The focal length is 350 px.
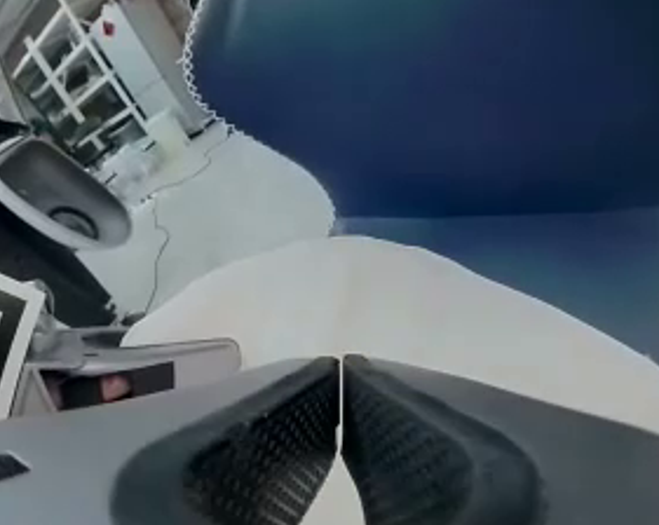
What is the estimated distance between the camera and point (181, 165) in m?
2.910

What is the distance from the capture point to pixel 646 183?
0.700 ft

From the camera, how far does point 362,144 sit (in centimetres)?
30.4

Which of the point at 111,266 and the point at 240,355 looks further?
the point at 111,266

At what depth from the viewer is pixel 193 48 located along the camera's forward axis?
0.898 ft

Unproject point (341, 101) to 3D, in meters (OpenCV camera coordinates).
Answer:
(0.009, -0.132, 0.274)

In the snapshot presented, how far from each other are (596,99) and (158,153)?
3.692 m

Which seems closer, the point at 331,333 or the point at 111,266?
the point at 331,333

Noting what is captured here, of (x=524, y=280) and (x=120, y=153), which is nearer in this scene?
(x=524, y=280)

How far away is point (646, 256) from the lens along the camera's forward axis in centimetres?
22.3

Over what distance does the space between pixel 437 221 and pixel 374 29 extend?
0.638 feet

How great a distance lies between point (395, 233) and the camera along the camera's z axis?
36.4 centimetres

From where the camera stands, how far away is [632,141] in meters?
0.193

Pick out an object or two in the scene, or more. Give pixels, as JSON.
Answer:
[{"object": "cushion", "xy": [477, 305]}]

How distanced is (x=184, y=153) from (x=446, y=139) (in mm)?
3384

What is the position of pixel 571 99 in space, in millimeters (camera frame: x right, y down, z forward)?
(162, -102, 191)

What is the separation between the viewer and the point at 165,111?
125.44 inches

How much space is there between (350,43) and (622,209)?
0.857 feet
